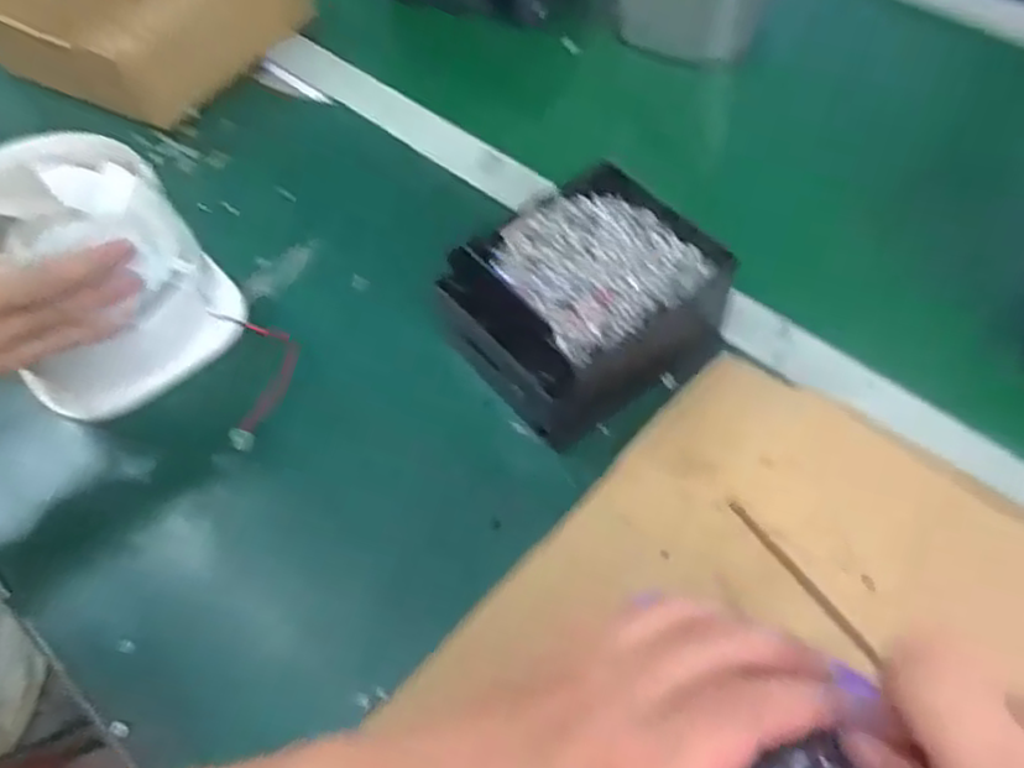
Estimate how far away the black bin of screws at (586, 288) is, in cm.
49.3
